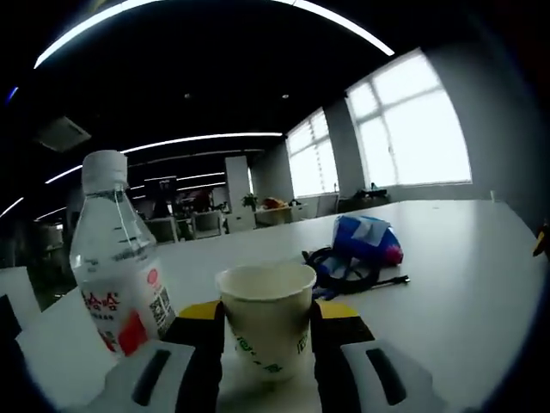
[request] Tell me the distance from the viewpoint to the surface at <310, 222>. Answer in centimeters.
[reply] 99.3 centimeters
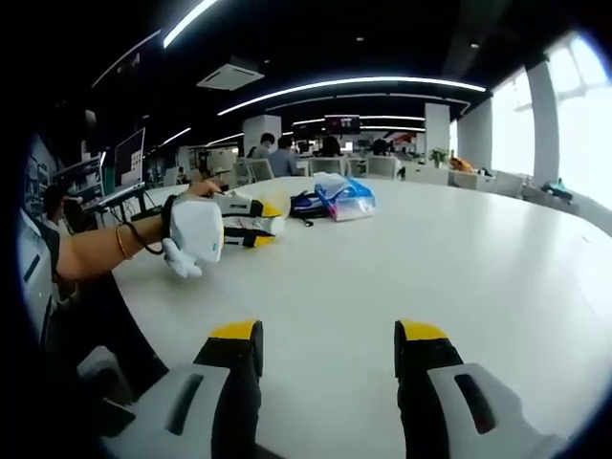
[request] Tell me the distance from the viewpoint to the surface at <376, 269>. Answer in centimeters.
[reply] 26.7 centimeters
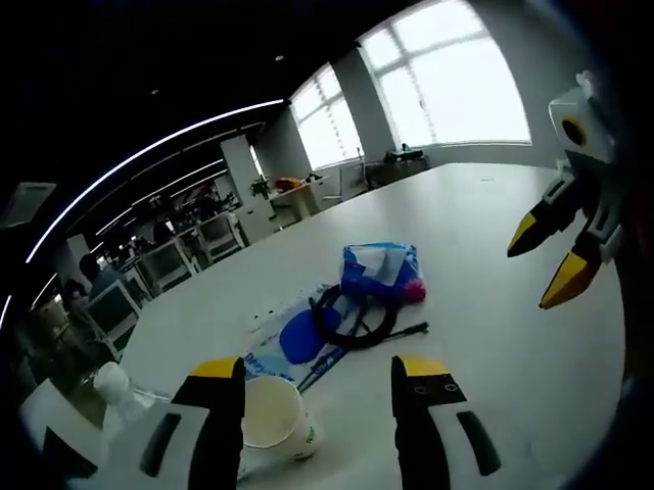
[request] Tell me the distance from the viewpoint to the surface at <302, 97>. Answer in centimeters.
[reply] 381.0 centimeters
